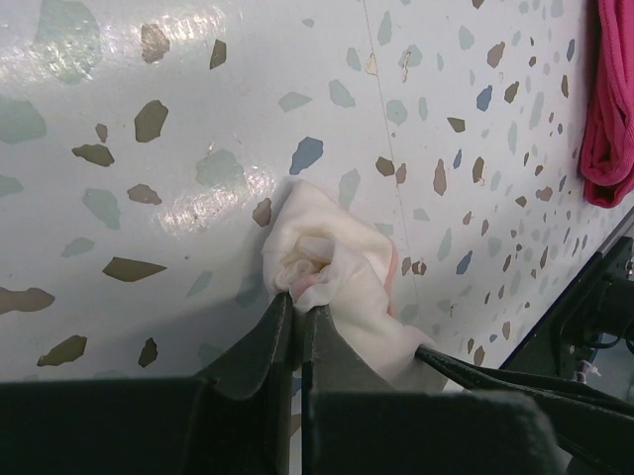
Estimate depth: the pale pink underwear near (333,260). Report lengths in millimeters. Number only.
143
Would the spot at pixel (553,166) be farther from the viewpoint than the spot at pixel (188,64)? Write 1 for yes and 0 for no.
1
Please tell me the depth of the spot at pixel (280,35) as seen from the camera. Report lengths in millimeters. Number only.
140
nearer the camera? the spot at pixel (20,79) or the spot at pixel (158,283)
spot at pixel (20,79)
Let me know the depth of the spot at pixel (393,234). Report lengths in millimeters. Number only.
203
